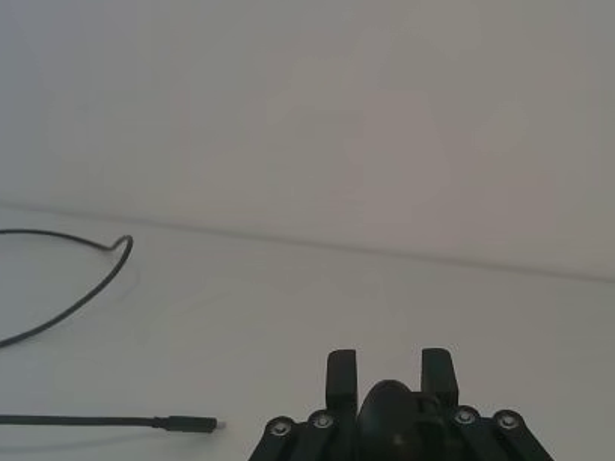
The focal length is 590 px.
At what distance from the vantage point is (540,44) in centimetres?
50.7

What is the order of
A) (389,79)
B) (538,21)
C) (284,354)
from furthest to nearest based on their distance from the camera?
(389,79), (538,21), (284,354)

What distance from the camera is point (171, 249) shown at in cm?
65.1

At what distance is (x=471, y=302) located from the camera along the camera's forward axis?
0.517 m

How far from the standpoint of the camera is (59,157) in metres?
0.758

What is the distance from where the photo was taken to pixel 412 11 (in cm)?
53.6

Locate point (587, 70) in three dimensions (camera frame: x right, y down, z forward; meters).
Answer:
(0.245, -0.141, 0.502)

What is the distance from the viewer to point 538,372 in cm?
40.8

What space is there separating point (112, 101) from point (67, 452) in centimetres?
44.5

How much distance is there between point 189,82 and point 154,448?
1.352 feet

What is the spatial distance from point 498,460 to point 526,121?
46.8 cm

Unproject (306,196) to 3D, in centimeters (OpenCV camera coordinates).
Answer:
(0.0, -3.7, 65.6)

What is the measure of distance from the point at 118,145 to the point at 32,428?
41.1 cm

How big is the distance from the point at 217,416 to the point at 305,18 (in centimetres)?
37.9

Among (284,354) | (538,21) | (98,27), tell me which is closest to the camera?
(284,354)

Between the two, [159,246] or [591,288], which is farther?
[159,246]

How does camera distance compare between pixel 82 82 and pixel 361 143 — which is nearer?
pixel 361 143

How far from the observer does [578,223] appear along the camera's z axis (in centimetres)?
55.9

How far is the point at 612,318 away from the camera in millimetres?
477

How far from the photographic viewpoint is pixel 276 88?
2.017 feet

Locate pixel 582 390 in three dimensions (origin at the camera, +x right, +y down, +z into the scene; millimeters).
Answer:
(189, 110, 385)

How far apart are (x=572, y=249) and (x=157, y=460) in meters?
0.433
